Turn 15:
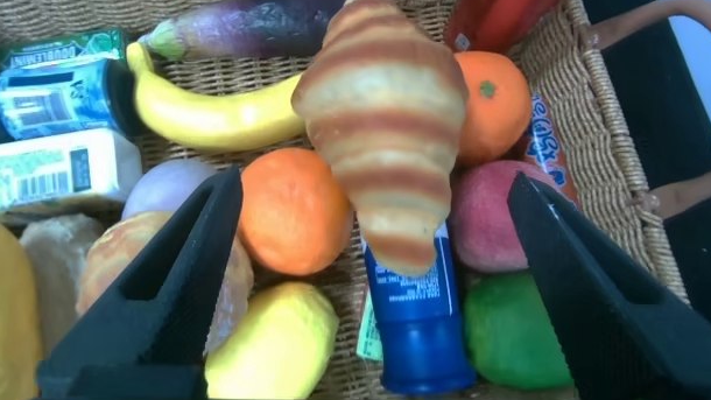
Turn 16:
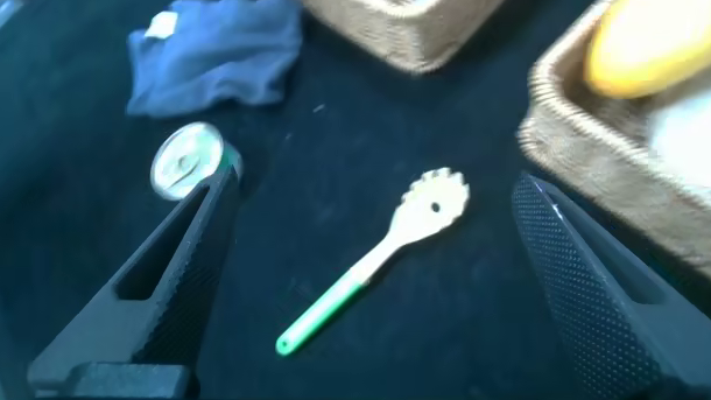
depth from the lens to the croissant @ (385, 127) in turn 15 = 16.4 cm
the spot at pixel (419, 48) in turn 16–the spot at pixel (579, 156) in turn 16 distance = 13.9 cm
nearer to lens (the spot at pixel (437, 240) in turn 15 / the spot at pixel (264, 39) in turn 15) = the spot at pixel (437, 240) in turn 15
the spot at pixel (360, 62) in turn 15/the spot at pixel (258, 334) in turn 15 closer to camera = the spot at pixel (360, 62) in turn 15
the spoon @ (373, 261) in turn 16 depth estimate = 26.9 cm
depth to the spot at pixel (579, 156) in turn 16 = 23.0 cm
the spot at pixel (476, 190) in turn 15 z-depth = 21.6 cm
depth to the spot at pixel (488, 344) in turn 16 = 23.8 cm
